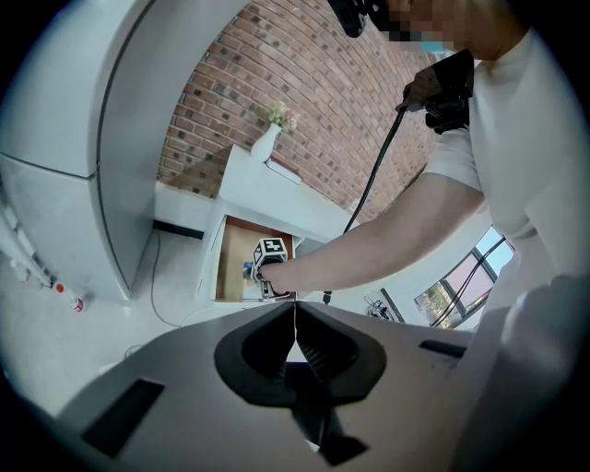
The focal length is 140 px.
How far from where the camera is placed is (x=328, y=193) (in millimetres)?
1236

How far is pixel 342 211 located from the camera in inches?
49.44

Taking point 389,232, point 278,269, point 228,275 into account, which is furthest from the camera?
point 228,275

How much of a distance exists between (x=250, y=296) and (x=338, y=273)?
382mm

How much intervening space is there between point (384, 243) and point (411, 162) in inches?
74.14

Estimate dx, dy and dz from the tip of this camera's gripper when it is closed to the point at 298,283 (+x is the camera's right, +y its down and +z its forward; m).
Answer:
(-0.007, 0.054, 0.171)

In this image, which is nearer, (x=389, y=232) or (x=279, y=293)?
(x=389, y=232)

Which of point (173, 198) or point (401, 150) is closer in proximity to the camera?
point (173, 198)

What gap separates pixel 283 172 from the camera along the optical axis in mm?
767

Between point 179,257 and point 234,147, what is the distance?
81.7 centimetres

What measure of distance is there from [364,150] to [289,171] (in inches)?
29.34

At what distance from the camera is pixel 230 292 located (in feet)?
1.439

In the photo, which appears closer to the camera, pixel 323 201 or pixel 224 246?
pixel 224 246

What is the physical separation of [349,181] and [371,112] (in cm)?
60.9

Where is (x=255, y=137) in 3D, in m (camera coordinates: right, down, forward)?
(-0.250, -0.567, 0.720)

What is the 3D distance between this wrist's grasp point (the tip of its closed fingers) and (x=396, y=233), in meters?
0.146

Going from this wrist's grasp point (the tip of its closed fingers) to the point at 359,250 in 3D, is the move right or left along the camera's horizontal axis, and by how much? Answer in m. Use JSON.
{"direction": "right", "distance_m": 0.086}

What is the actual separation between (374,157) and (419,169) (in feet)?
3.346

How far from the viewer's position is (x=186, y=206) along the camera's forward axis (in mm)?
813

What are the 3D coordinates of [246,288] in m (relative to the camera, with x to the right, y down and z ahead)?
(-0.188, 0.206, 0.475)

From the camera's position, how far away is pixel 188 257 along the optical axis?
33.49 inches

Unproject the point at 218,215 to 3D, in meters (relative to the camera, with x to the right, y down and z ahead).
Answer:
(-0.244, -0.053, 0.391)

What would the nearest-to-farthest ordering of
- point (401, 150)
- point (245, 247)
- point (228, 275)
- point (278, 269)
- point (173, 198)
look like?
point (278, 269)
point (228, 275)
point (245, 247)
point (173, 198)
point (401, 150)

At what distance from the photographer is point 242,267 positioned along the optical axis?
50.4 cm

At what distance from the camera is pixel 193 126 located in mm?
539

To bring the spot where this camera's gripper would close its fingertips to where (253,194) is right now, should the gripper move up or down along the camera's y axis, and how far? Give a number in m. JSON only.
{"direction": "up", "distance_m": 0.161}

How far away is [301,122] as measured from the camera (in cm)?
73.8
